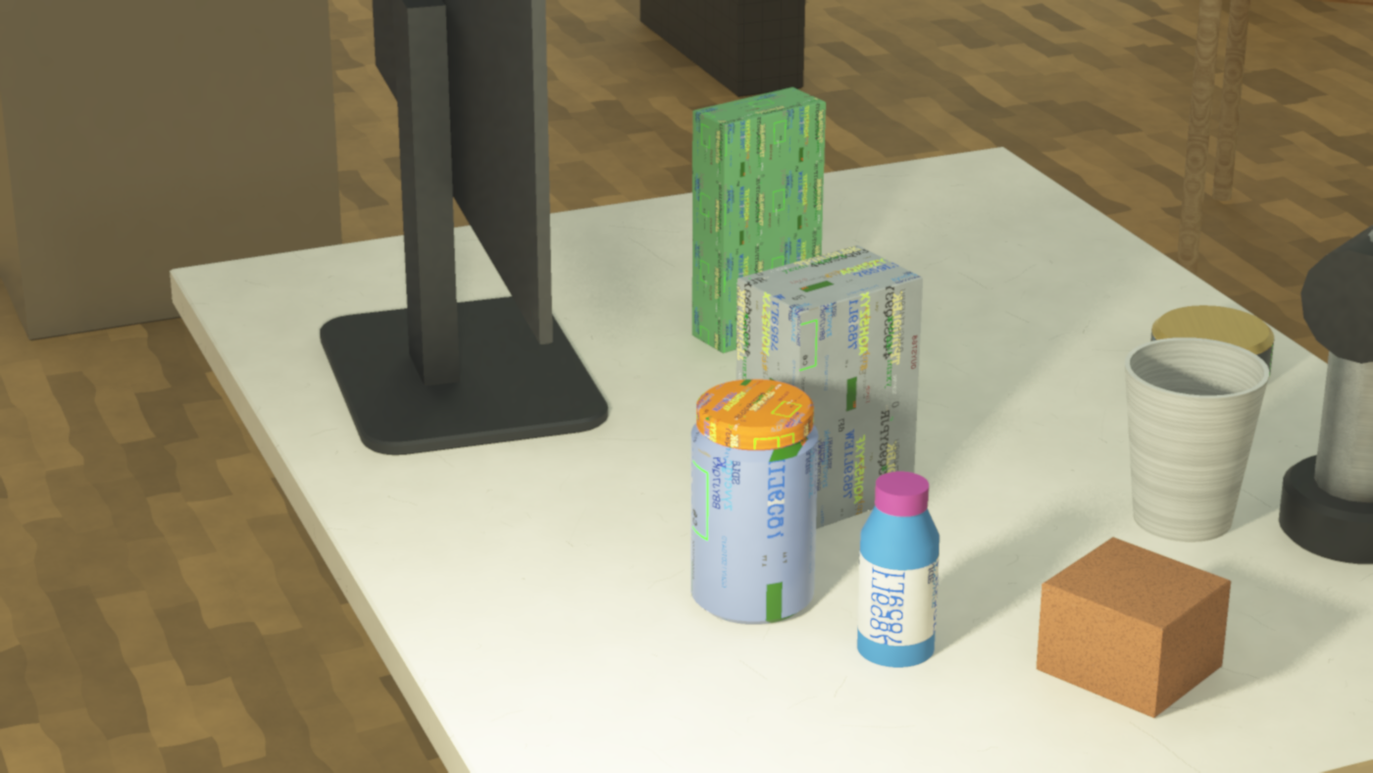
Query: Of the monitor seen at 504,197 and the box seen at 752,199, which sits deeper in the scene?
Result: box
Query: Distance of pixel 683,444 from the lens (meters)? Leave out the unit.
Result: 1.76
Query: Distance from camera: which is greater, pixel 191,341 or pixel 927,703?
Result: pixel 191,341
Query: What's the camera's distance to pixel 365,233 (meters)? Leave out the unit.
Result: 3.76
